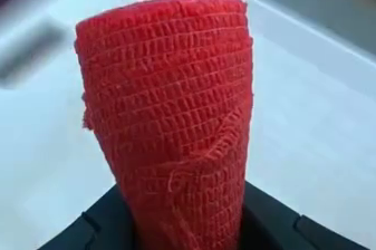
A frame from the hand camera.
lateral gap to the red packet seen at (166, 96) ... left 8 mm
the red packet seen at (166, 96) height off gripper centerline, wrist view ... up 37 mm
